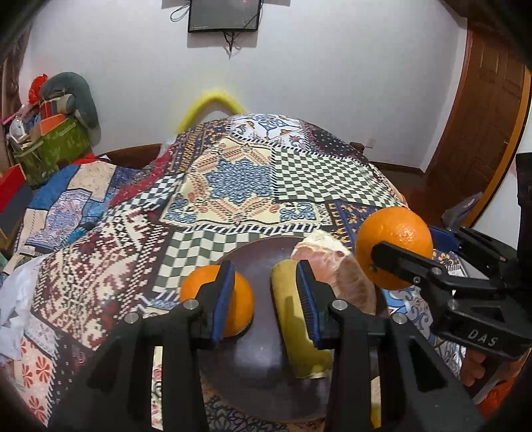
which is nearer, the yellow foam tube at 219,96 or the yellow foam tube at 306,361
yellow foam tube at 306,361
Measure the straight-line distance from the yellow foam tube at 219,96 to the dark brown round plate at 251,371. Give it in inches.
51.3
